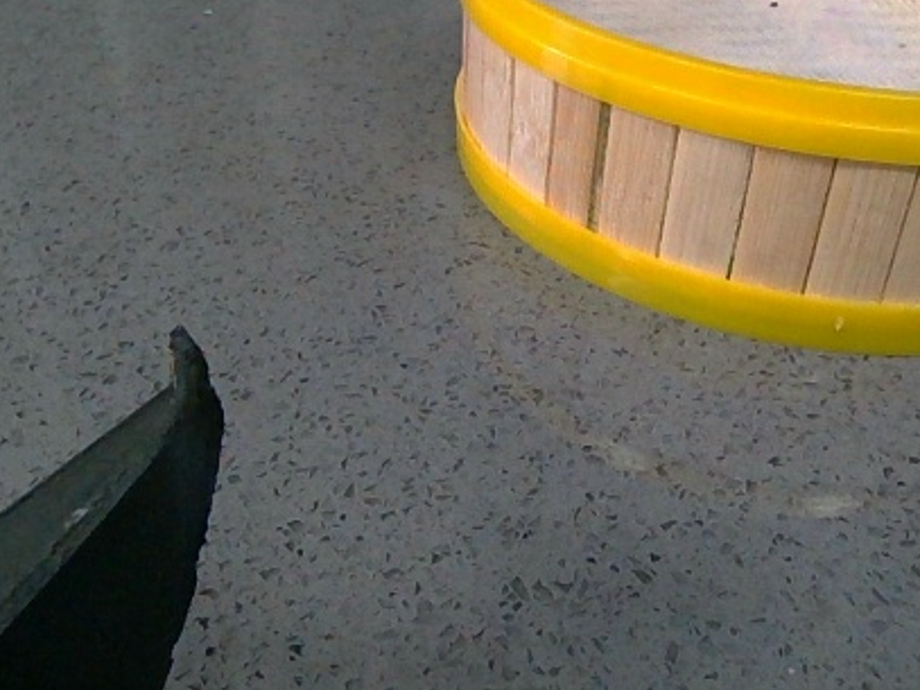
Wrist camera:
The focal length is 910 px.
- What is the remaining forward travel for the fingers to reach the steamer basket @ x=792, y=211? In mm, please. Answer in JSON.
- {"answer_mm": 98}
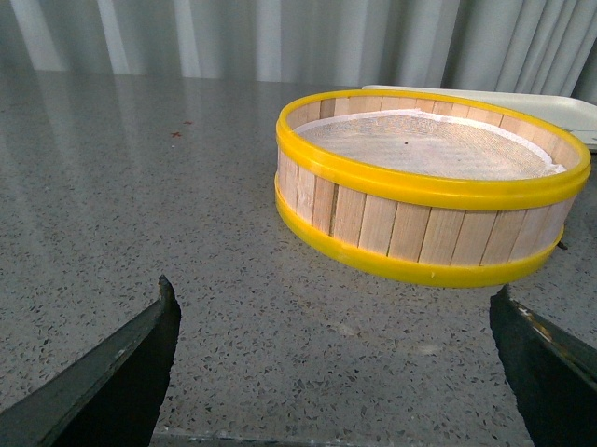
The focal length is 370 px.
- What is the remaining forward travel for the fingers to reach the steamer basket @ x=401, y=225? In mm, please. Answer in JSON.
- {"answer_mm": 100}
